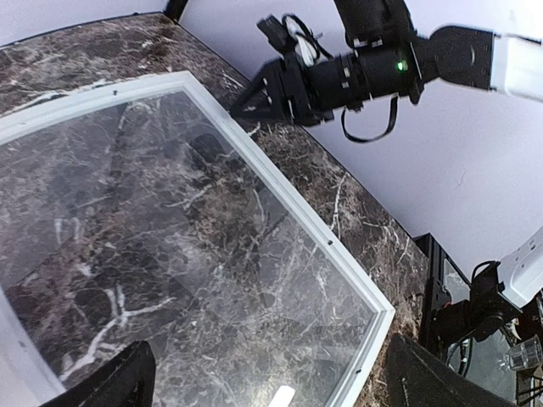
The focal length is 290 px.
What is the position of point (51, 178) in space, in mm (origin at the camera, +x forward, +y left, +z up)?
(214, 192, 23)

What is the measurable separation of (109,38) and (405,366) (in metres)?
0.493

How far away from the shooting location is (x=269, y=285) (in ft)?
0.929

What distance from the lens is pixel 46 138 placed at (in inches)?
8.92

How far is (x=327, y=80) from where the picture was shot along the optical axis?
26.6 centimetres

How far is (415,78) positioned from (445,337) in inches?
14.37

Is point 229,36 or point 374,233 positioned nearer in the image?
point 374,233

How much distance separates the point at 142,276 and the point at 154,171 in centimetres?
11.0

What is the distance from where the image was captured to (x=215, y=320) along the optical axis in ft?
0.769

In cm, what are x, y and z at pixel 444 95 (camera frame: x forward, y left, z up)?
(40.1, -30.2, 18.3)

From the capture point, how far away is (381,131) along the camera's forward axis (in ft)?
1.607

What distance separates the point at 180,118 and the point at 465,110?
450 millimetres

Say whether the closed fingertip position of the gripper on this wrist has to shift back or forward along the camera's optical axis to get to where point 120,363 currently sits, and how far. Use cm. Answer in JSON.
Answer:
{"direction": "back", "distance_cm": 2.0}

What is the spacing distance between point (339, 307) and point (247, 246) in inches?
5.16

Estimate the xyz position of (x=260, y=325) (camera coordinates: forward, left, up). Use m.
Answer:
(0.254, 0.004, -0.112)

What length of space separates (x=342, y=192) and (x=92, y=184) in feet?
1.127

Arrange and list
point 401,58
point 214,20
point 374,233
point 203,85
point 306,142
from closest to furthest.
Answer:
point 401,58 < point 203,85 < point 374,233 < point 306,142 < point 214,20

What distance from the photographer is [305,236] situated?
1.132ft

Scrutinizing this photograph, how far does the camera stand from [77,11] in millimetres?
327

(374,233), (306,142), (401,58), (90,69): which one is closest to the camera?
(401,58)

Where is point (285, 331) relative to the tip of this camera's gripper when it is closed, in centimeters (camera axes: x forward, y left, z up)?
(17.0, -1.8, -6.9)

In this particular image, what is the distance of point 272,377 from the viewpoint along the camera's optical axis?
0.754ft

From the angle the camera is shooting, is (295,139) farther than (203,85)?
Yes

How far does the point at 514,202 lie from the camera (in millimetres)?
415

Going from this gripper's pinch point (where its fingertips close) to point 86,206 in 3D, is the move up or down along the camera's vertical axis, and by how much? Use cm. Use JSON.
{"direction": "up", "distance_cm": 5.2}

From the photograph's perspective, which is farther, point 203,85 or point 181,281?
point 203,85

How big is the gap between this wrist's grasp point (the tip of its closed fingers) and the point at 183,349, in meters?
0.146
